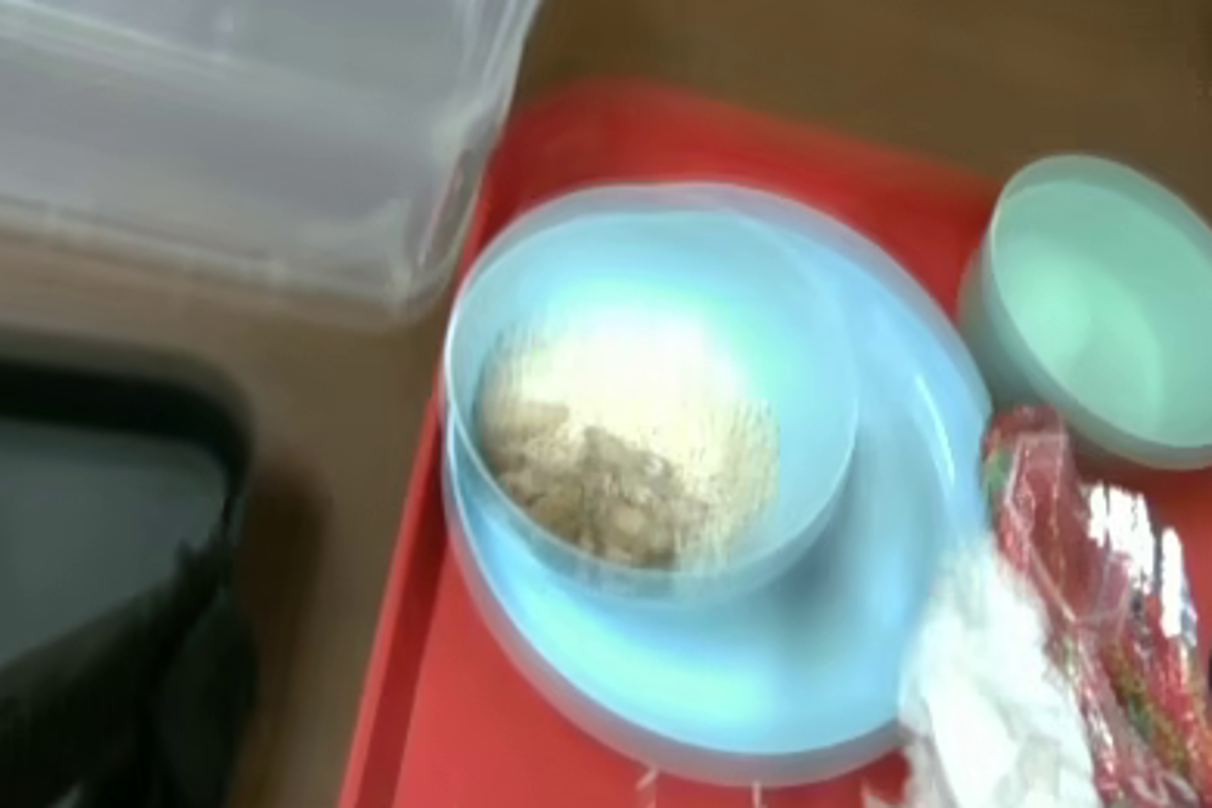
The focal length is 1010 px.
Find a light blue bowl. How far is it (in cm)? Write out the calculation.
Position in the image: (616, 259)
Edges: (445, 394), (856, 394)
Apparent span = 856 - 445 = 411 px
Real span ≈ 12.4 cm
Distance from the camera = focal length · real span / apparent span = 1010 · 12.4 / 411 = 30.5 cm
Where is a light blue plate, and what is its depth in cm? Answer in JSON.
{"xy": [741, 691], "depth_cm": 29.4}
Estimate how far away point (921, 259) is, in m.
0.41
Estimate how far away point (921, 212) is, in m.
0.42
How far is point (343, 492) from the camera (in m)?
0.29
